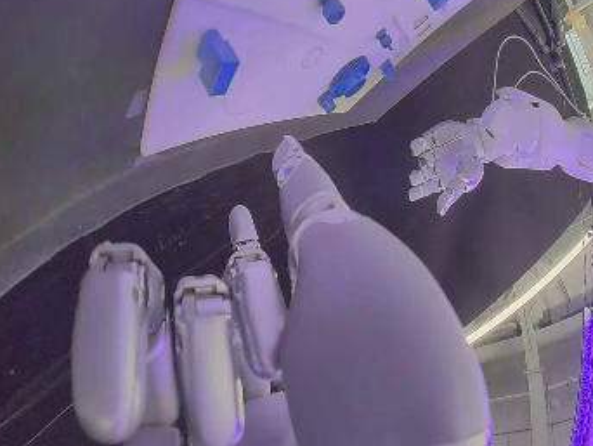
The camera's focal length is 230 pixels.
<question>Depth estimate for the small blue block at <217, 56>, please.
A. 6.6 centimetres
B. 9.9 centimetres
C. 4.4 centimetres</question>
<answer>B</answer>
